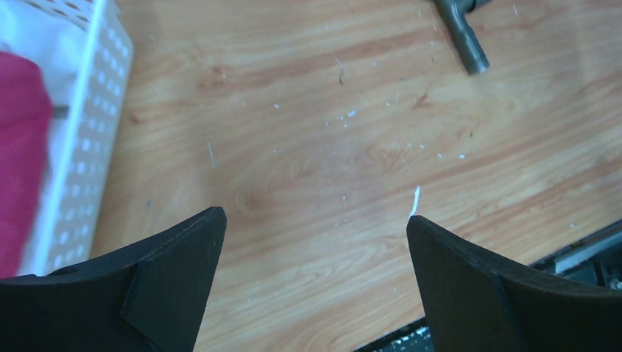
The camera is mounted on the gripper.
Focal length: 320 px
Starting at the middle of the photo, does the path to the basket at column 57, row 248 head towards or away from the right border?
away from

Would lifting the dark grey tap at column 467, row 53 straight up in the picture leave it on the left side of the image?
no

To back away from the dark grey tap at column 467, row 53, should the gripper move toward the left or right side of the image?
left

